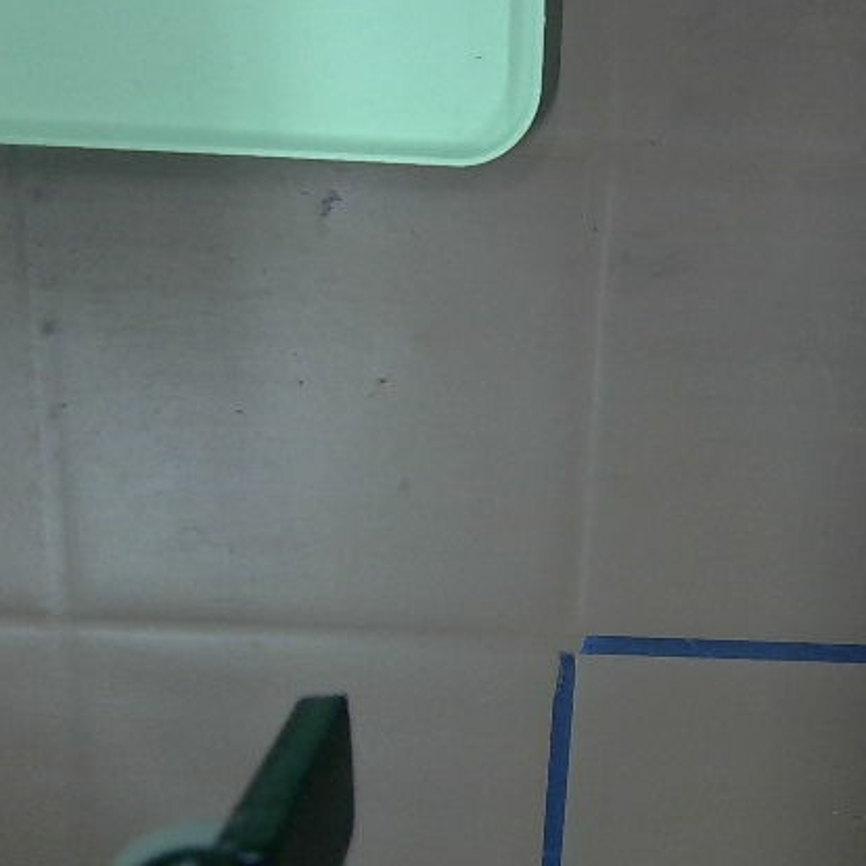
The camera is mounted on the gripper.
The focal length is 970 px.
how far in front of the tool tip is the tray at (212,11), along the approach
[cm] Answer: Projected onto the approach axis, the distance from the fingertips to the tray at (212,11) comes to 25.7 centimetres.
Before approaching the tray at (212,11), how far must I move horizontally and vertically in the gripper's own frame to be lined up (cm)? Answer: The in-plane displacement from the gripper axis to the tray at (212,11) amounts to 16.1 centimetres to the left and 17.8 centimetres up.
